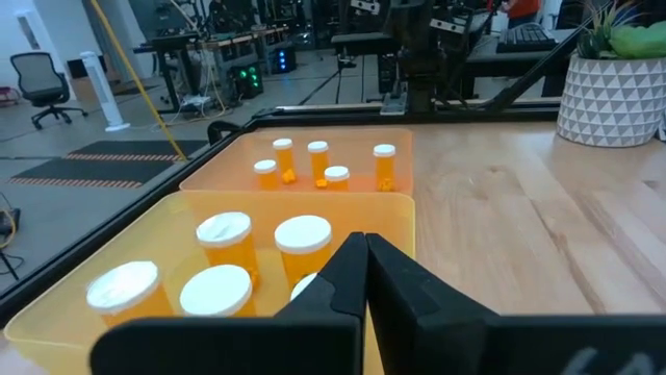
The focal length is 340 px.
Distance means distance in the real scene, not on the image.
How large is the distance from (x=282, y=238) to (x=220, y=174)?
22.5 centimetres

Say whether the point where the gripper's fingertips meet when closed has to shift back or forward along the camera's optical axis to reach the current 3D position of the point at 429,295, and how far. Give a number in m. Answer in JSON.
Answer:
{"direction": "back", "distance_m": 0.044}

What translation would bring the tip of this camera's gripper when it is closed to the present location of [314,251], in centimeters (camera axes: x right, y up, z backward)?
(-2.6, -2.6, -14.3)

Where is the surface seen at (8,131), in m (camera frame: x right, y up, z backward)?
(-4.374, 0.786, -4.464)

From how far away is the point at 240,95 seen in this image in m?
4.569

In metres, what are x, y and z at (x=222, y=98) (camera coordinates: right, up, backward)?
(-1.440, 1.166, -4.254)

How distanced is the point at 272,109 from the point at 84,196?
2.488m

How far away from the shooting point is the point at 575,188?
1.353 feet

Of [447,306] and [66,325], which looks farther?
[66,325]

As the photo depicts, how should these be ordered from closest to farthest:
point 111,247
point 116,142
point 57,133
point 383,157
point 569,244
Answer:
point 111,247 < point 569,244 < point 383,157 < point 116,142 < point 57,133

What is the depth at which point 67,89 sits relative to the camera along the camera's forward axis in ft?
14.708

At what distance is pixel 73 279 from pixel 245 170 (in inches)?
11.02

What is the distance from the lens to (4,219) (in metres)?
2.277

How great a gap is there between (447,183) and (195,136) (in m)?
3.416

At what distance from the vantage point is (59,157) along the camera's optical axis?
3.376m

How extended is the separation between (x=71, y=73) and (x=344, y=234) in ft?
20.608

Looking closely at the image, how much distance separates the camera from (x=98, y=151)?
342.8 centimetres

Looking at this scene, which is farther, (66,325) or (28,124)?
(28,124)

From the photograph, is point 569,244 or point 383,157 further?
point 383,157

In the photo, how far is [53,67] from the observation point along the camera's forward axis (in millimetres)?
4395

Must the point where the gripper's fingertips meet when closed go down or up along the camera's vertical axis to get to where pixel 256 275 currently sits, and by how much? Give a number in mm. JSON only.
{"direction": "down", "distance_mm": 59}

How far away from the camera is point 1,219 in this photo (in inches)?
89.51

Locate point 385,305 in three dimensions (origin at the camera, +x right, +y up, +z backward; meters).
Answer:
(0.012, -0.027, -0.078)

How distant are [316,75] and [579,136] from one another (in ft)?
15.987

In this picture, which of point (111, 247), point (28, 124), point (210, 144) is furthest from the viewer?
point (28, 124)

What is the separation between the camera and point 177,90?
14.049 ft

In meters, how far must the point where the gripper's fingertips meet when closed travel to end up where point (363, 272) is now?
0.032
